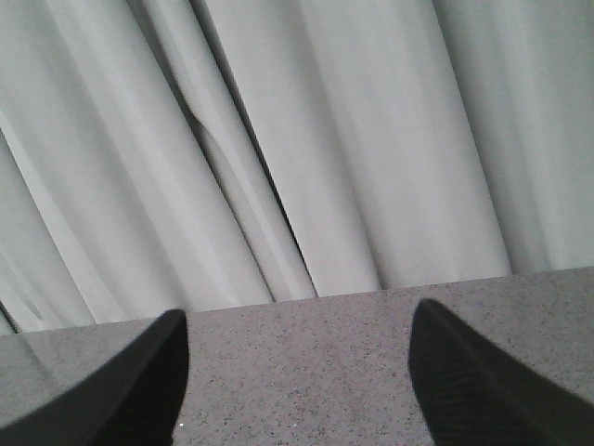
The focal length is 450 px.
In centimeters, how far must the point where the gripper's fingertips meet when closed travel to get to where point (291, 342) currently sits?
48.9

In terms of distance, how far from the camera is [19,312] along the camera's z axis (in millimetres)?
905

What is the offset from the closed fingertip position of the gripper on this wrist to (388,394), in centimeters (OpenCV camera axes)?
(8.7, 14.8, 33.6)

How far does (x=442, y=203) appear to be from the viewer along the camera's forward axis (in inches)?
21.83

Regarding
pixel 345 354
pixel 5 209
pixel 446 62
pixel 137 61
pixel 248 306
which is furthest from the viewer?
pixel 5 209

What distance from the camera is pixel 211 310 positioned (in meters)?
0.743

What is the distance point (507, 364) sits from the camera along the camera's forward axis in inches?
3.22

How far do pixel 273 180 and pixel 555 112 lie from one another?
336 millimetres

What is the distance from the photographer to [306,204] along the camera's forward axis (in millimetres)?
596

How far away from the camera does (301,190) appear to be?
589mm

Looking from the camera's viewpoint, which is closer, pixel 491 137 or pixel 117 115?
pixel 491 137

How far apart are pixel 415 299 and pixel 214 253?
30.1 centimetres

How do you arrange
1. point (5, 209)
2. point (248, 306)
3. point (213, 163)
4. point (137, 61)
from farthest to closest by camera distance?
point (5, 209) → point (248, 306) → point (213, 163) → point (137, 61)

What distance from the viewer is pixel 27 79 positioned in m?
0.632

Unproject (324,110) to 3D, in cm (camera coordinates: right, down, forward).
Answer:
(2.9, -12.8, 56.1)

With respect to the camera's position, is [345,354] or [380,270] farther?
[380,270]

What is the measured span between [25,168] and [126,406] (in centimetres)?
73.5

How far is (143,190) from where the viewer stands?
2.305 ft

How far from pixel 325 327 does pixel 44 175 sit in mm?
474

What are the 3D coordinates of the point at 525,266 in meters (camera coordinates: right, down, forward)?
(0.278, 0.065, 0.564)

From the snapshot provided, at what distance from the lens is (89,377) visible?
0.082m

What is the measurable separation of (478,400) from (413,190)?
1.662 ft

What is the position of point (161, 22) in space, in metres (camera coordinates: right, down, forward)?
(-0.171, -0.234, 0.562)

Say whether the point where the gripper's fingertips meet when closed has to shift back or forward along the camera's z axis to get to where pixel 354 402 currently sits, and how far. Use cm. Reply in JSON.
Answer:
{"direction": "forward", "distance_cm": 34.1}

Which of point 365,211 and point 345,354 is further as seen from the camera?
point 365,211

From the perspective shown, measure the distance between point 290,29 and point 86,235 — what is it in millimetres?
460

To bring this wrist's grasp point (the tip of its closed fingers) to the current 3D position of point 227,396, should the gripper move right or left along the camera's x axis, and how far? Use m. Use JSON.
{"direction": "left", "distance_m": 0.086}
